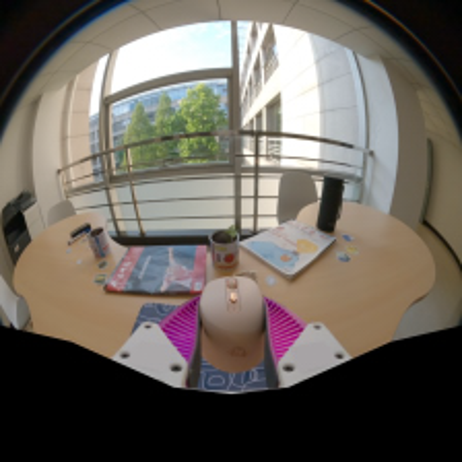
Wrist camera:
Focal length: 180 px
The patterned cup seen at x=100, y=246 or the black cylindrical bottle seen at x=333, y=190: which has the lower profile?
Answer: the patterned cup
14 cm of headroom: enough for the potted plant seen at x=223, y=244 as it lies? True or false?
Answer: true
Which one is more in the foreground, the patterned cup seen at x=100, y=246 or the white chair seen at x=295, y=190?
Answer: the patterned cup
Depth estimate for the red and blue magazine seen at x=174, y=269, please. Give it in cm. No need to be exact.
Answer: 47 cm
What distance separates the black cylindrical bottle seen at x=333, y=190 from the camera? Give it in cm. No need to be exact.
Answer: 56 cm
